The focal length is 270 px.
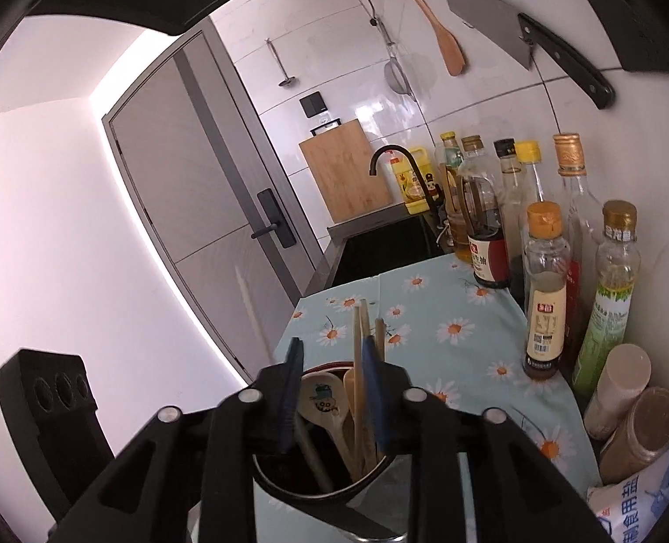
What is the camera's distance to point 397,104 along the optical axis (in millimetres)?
861

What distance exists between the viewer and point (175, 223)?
4.136 ft

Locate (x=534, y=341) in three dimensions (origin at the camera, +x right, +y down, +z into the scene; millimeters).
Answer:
(213, 72, 221)

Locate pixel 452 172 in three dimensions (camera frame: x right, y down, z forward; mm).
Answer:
(233, -197, 472)

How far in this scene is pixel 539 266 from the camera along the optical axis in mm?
194

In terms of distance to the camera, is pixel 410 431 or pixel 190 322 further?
pixel 190 322

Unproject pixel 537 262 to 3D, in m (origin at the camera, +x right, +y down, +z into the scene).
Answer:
(0.186, -0.009, 0.195)

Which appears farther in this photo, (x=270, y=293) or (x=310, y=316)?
(x=270, y=293)

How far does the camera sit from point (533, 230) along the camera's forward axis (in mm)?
184

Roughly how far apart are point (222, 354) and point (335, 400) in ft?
5.578

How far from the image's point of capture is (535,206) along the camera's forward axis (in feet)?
0.601

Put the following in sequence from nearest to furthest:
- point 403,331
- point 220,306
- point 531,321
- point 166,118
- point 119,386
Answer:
point 531,321, point 403,331, point 119,386, point 166,118, point 220,306

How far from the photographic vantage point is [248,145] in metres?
1.029

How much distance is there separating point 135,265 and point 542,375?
1691mm

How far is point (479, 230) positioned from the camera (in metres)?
0.398

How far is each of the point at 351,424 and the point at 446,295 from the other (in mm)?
359

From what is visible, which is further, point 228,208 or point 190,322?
point 190,322

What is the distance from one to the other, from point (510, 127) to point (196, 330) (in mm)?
1781

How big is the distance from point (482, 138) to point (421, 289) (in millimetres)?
339

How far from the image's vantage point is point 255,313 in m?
1.448

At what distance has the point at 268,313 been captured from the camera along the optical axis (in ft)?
4.701

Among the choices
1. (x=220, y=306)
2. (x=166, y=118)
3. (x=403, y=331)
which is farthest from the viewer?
(x=220, y=306)

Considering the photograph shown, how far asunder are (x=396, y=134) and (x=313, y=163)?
1.130 ft
